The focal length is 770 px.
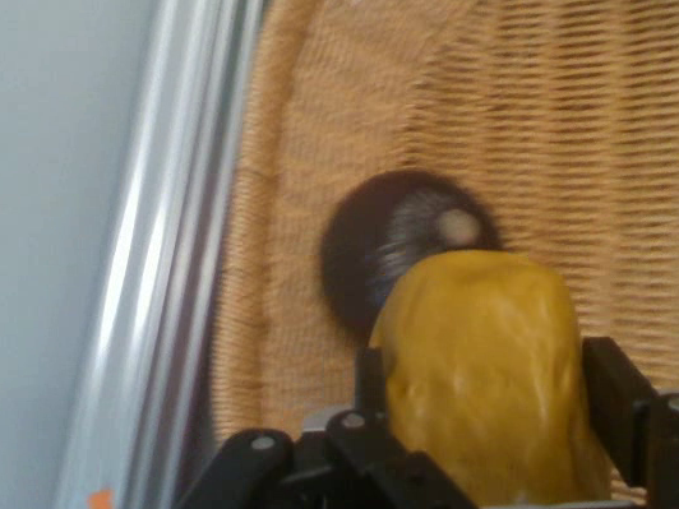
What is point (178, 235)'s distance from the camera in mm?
454

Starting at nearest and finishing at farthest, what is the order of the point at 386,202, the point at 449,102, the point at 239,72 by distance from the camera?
the point at 386,202
the point at 449,102
the point at 239,72

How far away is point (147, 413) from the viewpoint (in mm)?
460

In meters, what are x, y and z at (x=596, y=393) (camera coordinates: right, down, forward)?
(0.055, 0.030, 0.165)

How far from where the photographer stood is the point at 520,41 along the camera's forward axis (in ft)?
1.15

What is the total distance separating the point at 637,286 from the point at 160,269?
268 millimetres

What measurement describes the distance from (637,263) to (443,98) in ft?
0.39

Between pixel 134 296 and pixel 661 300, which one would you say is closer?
pixel 661 300

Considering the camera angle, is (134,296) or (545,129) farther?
(134,296)

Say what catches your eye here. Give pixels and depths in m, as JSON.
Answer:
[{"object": "basket", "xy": [600, 101], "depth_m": 0.330}, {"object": "yellow pepper", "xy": [488, 378], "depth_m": 0.165}, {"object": "dark purple round vegetable", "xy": [383, 244], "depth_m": 0.293}]

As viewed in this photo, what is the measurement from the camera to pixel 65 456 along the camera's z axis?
480 mm

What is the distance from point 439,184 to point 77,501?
31.0 cm

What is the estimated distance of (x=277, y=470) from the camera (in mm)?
128

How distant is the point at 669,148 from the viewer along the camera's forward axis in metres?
0.31

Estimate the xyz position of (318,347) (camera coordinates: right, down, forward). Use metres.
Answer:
(-0.010, 0.043, 0.351)

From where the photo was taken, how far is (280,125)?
362 millimetres

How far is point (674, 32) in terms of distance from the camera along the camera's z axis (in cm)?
31.8

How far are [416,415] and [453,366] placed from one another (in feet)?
0.04
